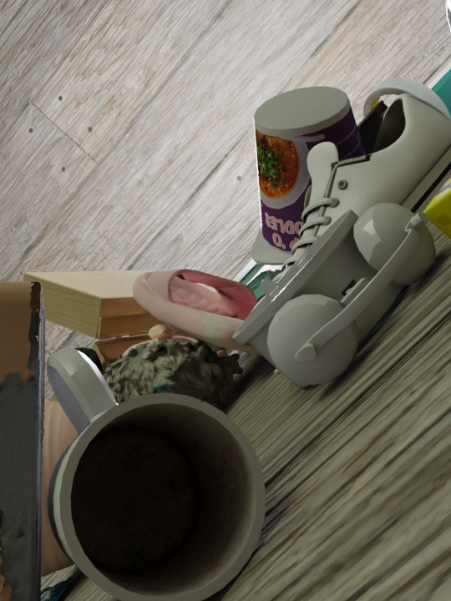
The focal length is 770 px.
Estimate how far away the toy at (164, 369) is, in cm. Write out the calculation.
Opposite edges: (106, 366), (240, 375)
Physical size: about 12.4 cm
Apparent size = sqrt((240 - 106)^2 + (375 - 366)^2) = 134 px
Distance = focal length * physical size / apparent size = 770 * 12.4 / 134 = 71.3 cm
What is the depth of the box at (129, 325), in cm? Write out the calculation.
Opposite edges: (25, 275), (226, 402)
Physical size: about 27.9 cm
Apparent size = sqrt((226 - 25)^2 + (402 - 275)^2) = 238 px
Distance = focal length * physical size / apparent size = 770 * 27.9 / 238 = 90.3 cm
